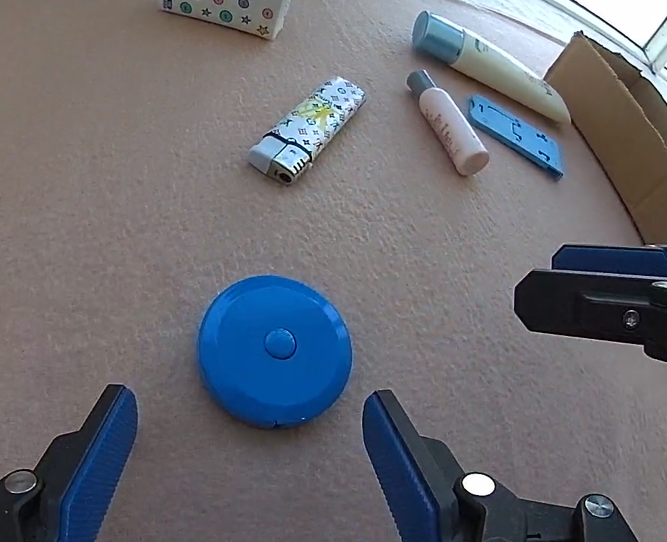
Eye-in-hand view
Find which of the surface at 608,269 and the surface at 450,131 lies farther from the camera.
The surface at 450,131.
Between the surface at 130,418 and the surface at 488,413, which is further from where the shot was taken?
The surface at 488,413.
distance camera the surface at 248,268
6.2 inches.
Let me check the distance from the surface at 248,268 to the surface at 488,413.
4.4 inches.
